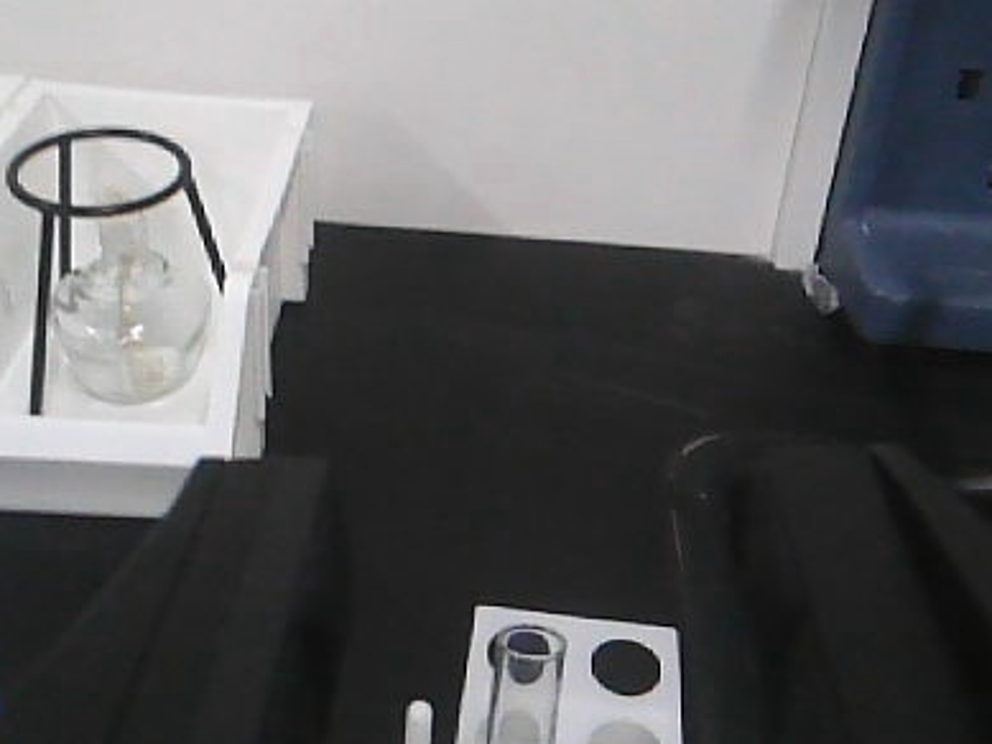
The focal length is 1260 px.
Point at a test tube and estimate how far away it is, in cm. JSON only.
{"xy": [518, 740], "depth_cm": 38.1}
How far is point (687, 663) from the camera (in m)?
0.529
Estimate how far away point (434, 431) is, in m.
0.643
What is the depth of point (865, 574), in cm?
9.5
